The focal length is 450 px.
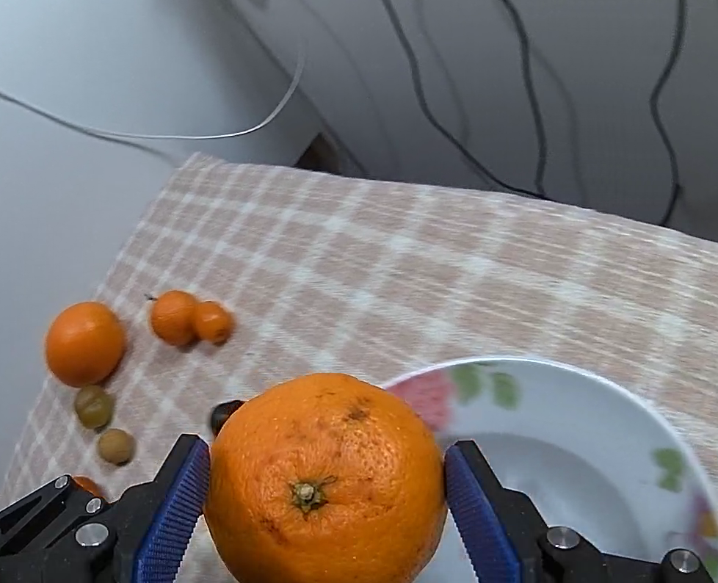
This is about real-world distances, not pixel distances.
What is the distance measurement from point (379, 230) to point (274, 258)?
0.246 ft

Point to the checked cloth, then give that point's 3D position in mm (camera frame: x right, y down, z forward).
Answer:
(465,278), at (52, -7, 216)

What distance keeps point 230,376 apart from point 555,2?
347mm

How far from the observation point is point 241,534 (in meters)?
0.100

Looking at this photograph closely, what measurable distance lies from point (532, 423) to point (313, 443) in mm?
81

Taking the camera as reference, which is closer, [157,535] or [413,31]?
[157,535]

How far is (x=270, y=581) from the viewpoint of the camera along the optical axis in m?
0.096

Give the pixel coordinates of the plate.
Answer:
(647, 425)

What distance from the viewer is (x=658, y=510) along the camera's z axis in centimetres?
10.6

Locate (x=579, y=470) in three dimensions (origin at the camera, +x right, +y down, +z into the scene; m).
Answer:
(0.076, 0.058, 0.132)

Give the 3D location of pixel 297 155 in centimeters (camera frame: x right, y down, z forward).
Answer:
(-7.9, -18.2, 57.9)

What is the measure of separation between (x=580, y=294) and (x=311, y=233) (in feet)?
0.538

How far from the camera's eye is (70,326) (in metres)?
0.291

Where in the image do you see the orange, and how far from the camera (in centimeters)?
(325, 493), 10.0 centimeters

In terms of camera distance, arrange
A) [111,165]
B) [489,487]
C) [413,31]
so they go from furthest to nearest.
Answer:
[111,165]
[413,31]
[489,487]

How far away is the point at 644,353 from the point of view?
15.6 centimetres

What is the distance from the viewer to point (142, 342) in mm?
321

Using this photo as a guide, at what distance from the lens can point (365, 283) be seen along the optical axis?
24.3 centimetres

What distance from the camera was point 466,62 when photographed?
1.214 ft

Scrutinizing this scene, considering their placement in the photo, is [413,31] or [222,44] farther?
[222,44]
